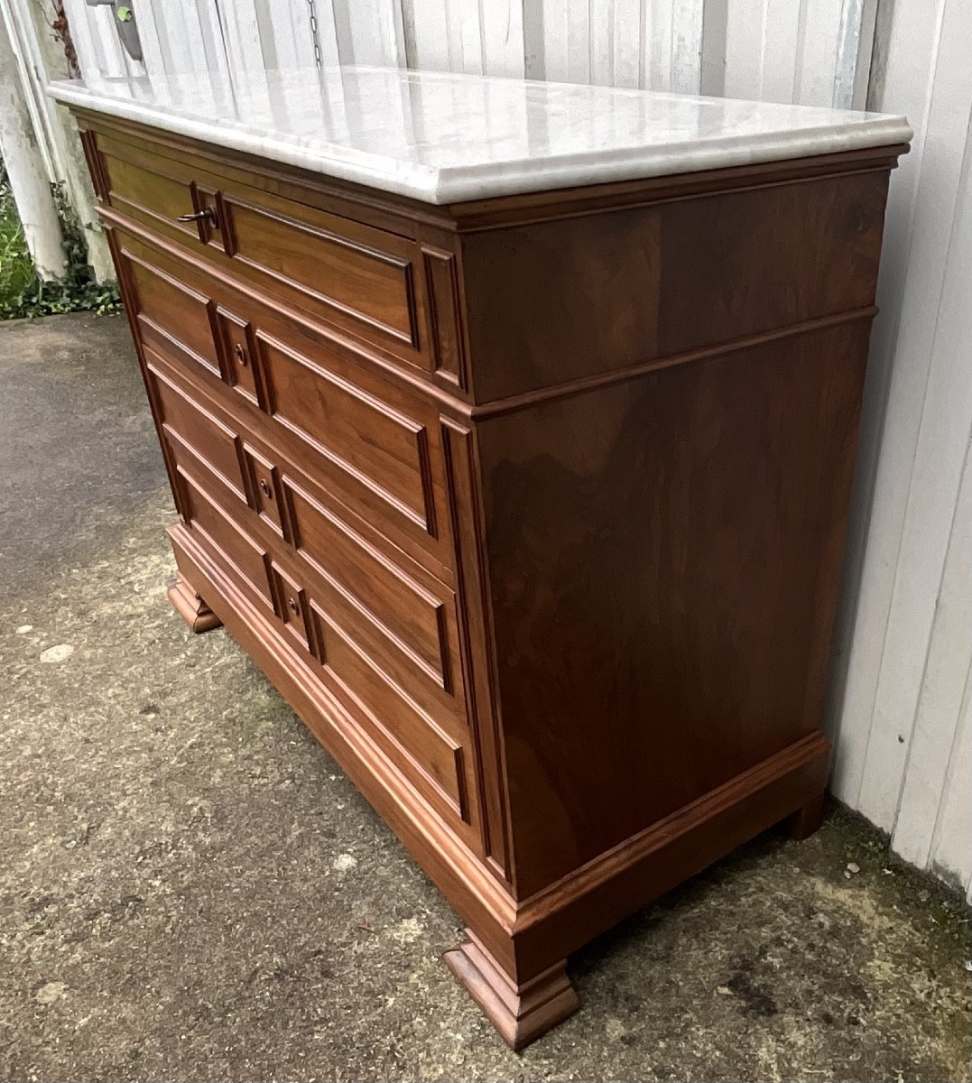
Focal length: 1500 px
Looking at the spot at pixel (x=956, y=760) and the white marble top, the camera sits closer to the white marble top.
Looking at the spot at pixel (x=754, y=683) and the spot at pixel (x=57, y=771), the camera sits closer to the spot at pixel (x=754, y=683).
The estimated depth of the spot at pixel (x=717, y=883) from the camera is 2.24 meters.
